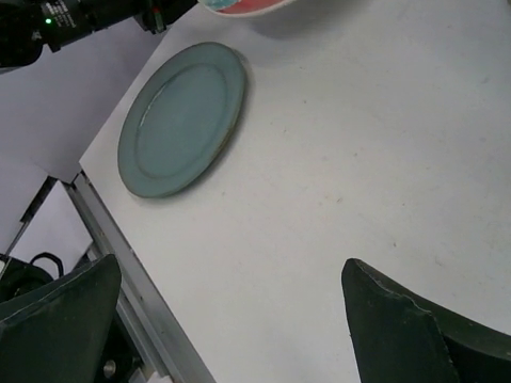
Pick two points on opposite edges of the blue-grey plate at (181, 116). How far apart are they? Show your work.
Actual size ≈ 21.9 cm
Opposite edges: (143, 197), (219, 44)
Apparent size = sqrt((219 - 143)^2 + (197 - 44)^2) = 171 px
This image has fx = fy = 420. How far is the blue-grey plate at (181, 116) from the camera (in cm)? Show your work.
Depth = focal length * actual size / apparent size = 420 * 21.9 / 171 = 53.8 cm
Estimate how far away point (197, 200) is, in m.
0.488
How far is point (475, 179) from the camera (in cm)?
31.0
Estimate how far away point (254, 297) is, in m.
0.396
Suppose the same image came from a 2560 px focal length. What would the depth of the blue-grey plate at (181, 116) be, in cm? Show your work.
Depth = focal length * actual size / apparent size = 2560 * 21.9 / 171 = 327.9 cm
